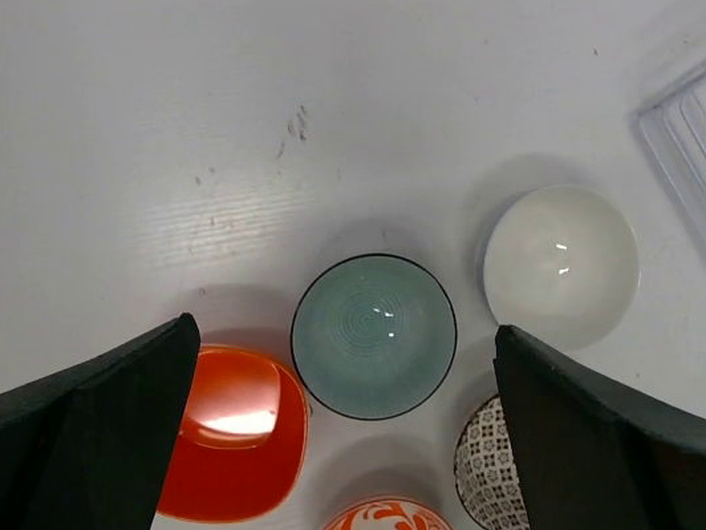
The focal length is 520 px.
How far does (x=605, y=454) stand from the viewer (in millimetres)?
78

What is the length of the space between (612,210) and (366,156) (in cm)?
18.1

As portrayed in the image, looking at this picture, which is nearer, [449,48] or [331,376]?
[331,376]

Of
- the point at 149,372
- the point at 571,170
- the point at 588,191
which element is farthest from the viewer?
the point at 571,170

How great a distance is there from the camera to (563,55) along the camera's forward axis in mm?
408

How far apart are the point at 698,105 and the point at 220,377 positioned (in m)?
0.45

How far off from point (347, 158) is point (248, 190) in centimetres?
7.7

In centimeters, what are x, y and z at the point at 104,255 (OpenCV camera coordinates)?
(-17.9, -0.7, 37.7)

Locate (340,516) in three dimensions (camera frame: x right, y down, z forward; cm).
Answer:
(-0.9, 17.7, 36.2)

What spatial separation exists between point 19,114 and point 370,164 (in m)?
0.25

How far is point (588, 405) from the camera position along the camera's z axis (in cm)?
8.5

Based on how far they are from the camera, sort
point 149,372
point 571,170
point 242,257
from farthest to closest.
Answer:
point 571,170 > point 242,257 > point 149,372

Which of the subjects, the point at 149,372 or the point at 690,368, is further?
the point at 690,368

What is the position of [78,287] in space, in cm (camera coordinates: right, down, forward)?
(-19.7, 1.6, 37.7)

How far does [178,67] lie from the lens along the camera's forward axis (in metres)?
0.38

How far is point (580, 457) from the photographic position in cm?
8.8

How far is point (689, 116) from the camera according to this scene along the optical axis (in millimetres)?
425

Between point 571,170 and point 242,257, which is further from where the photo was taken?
point 571,170

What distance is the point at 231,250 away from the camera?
387mm

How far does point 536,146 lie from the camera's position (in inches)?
16.13

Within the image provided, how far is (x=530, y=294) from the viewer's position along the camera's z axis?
0.40 meters

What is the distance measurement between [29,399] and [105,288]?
0.32m

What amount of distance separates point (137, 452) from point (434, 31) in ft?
1.23
